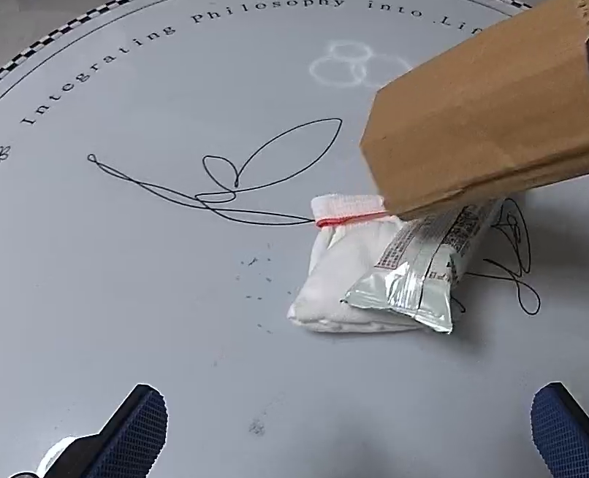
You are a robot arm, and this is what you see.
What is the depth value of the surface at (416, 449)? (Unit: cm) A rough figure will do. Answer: 18
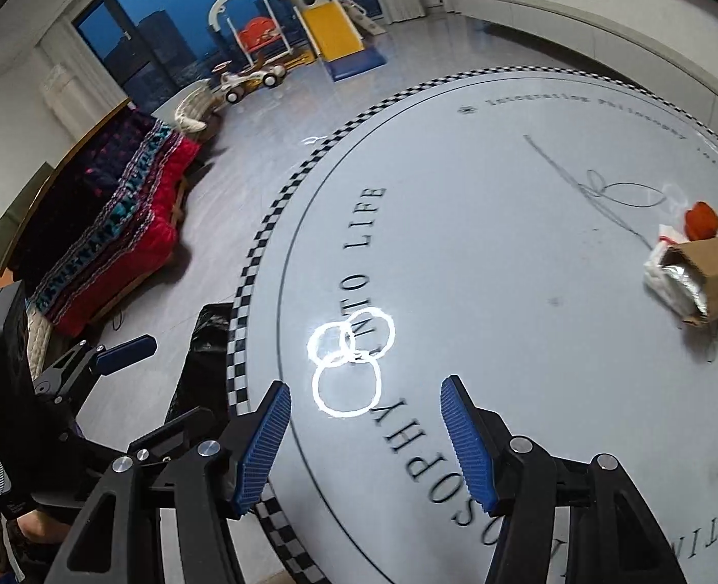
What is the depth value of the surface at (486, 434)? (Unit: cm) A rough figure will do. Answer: 8
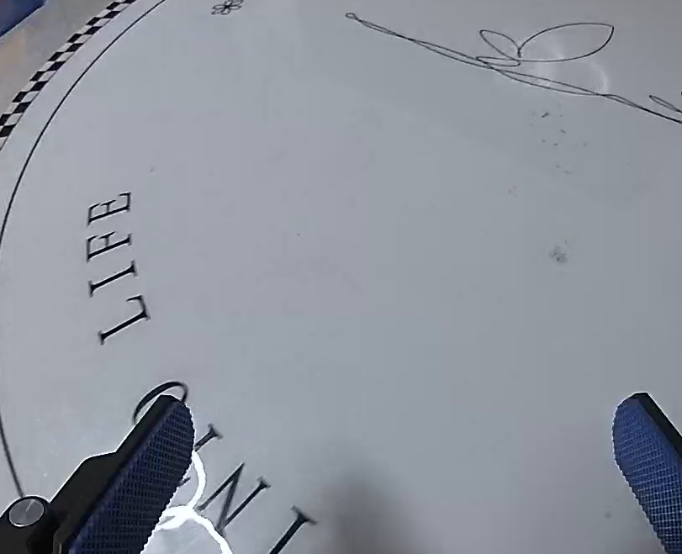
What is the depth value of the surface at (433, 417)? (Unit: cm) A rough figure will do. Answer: 16
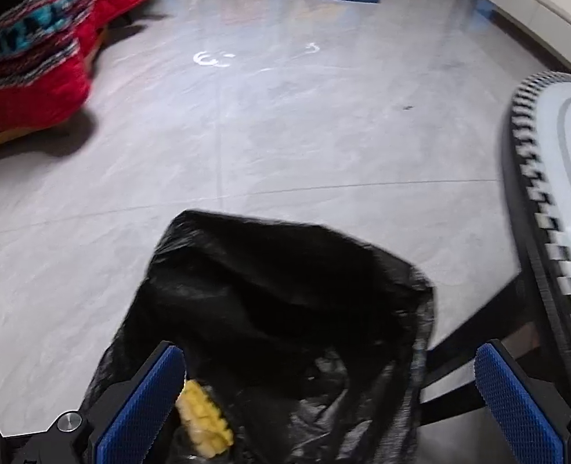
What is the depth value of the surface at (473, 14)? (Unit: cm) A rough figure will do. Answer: 191
